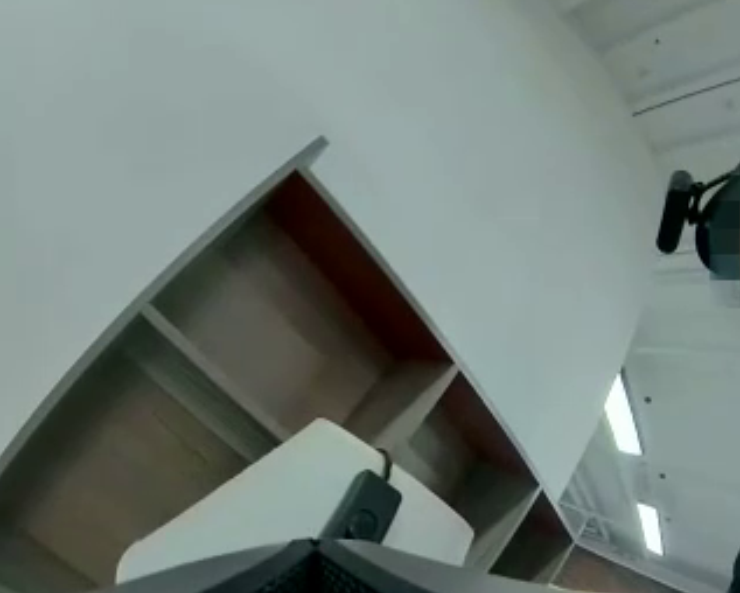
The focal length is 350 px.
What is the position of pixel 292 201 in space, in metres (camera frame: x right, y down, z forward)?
(-0.087, -0.112, 0.408)

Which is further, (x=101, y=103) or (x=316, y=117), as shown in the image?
(x=316, y=117)

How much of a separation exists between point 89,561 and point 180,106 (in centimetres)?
63.1

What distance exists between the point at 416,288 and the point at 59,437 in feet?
1.837

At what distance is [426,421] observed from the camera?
0.564m

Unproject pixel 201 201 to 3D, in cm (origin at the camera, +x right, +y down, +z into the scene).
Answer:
(-21.5, -13.2, 43.6)

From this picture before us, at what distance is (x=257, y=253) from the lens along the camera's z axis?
454mm

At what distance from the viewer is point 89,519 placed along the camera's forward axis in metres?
0.290

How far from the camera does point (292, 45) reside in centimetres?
54.1

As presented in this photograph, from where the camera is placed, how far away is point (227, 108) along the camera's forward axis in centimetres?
47.1

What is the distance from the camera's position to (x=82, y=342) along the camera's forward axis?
33.3cm

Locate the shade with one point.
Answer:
[248,500]

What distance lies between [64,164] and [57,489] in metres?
0.411

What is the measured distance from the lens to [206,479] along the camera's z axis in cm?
37.7

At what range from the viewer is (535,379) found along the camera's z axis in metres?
0.746

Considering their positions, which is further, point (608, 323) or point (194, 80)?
point (608, 323)

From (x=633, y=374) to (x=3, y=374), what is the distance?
308.4cm

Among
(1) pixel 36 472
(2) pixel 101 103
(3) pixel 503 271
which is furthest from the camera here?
(3) pixel 503 271
